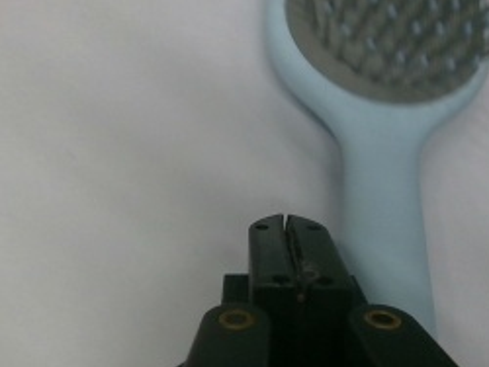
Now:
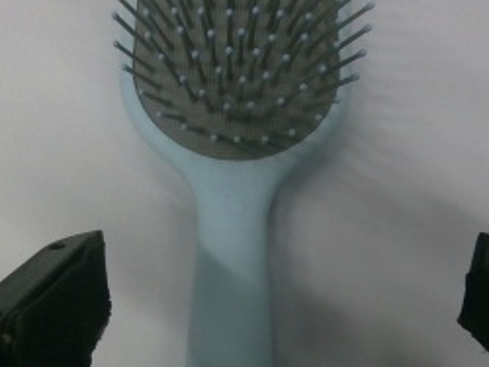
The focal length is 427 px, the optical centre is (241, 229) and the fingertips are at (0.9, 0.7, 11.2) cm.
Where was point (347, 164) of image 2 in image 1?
[474, 136]
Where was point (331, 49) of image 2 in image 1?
[479, 11]
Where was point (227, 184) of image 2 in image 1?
[382, 125]
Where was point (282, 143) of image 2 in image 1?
[435, 92]
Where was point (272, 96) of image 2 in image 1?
[429, 45]
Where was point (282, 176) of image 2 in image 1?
[433, 125]
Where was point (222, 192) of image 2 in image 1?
[376, 132]
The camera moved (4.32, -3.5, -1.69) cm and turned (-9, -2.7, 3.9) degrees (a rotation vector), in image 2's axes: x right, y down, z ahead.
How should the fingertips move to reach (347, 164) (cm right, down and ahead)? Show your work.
Same point in image 1: (474, 136)
Lens distortion: small
Corrected for the turn = (474, 136) rotated by (9, 2.7, -3.9) degrees = (504, 41)
Shift in x = 504 - 347 = 157 px
Pixels from centre = 504 - 241 = 263 px
Depth = (focal length * move right - pixels from centre * move ahead) / shift = (427 * 4.32 - 263 * (-1.69)) / 157 = (1844.64 - (-444.47)) / 157 = 2289.11 / 157 = 14.6 cm
Right of the camera = (x - centre x) * depth / focal length = (347 - 241) * 14.6 / 427 = 3.6 cm
Down from the camera = (y - centre y) * depth / focal length = (164 - 229) * 14.6 / 427 = -2.2 cm
Offset = (right, down, depth) - fingertips = (3.6, -2.2, 14.6) - (0.9, 0.7, 11.2) = (2.7, -2.9, 3.4) cm
Between the fingers? no
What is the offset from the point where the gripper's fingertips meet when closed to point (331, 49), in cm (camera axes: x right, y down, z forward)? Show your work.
Same point in image 1: (479, 11)
Lens distortion: small
Corrected for the turn = (479, 11) rotated by (9, 2.7, -3.9) degrees = (513, -110)
Shift in x = 513 - 331 = 182 px
Pixels from centre = 513 - 241 = 272 px
Depth = (focal length * move right - pixels from centre * move ahead) / shift = (427 * 4.32 - 272 * (-1.69)) / 182 = (1844.64 - (-459.68)) / 182 = 2304.32 / 182 = 12.7 cm
Right of the camera = (x - centre x) * depth / focal length = (331 - 241) * 12.7 / 427 = 2.7 cm
Down from the camera = (y - centre y) * depth / focal length = (49 - 229) * 12.7 / 427 = -5.4 cm
Offset = (right, down, depth) - fingertips = (2.7, -5.4, 12.7) - (0.9, 0.7, 11.2) = (1.8, -6.1, 1.5) cm
Between the fingers? no
